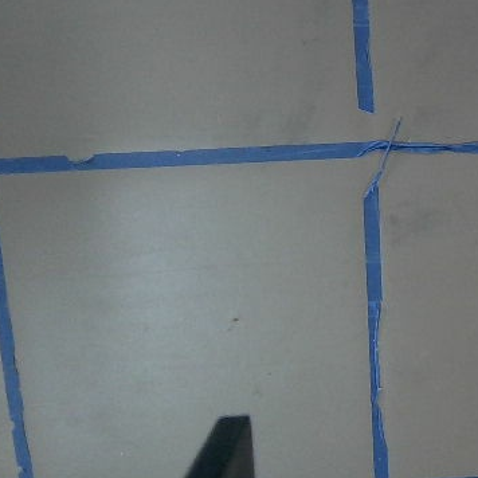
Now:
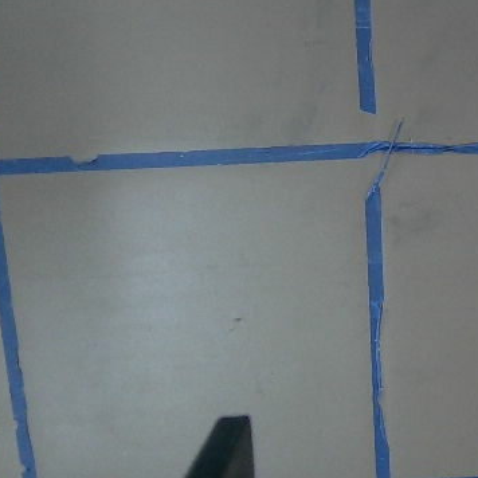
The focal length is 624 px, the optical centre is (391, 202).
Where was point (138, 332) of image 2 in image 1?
[136, 332]
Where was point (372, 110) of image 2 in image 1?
[370, 109]
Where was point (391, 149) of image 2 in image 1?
[389, 148]
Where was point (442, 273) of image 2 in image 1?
[441, 272]
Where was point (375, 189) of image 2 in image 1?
[373, 189]
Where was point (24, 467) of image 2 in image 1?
[21, 468]
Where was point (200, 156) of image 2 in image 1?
[197, 155]
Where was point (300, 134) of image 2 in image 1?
[297, 133]
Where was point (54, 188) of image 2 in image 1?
[50, 188]
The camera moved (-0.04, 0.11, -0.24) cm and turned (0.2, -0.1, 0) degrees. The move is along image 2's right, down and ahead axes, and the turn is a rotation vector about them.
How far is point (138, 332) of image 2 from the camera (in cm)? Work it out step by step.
Match in image 1: (136, 332)
Lens distortion: small
With the camera's turn undone = (136, 332) rotated by (-0.2, 0.1, 0) degrees = (137, 334)
Parallax in y = 334 - 332 = 2 px, too small to triangulate
Estimated depth ~ 41.1 cm
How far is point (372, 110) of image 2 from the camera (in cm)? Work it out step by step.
Match in image 1: (370, 109)
Lens distortion: small
With the camera's turn undone = (370, 109) rotated by (-0.2, 0.1, 0) degrees = (371, 111)
Parallax in x = 371 - 372 = -1 px, too small to triangulate
Estimated depth ~ 39.4 cm
